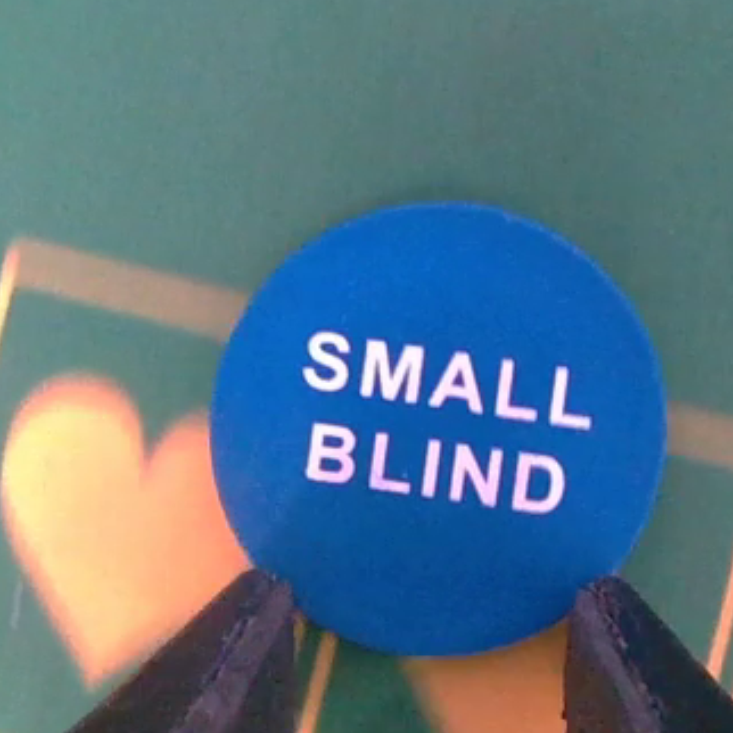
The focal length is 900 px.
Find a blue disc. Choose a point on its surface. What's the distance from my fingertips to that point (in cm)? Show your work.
Where the fingertips would meet: pixel (441, 624), depth ≈ 9.5 cm
Blue disc: pixel (442, 417), depth ≈ 9.0 cm
Ahead = object depth - fingertip depth = 9.0 - 9.5 = -0.5 cm
Right of the fingertips ≈ 0.0 cm
Down from the fingertips ≈ -2.3 cm
Total distance = √(ahead² + right² + down²) = √((-0.5)² + 0.0² + (-2.3)²) = 2.4 cm
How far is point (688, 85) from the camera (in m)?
0.10
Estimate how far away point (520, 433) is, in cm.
9.0
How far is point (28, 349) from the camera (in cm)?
9.9
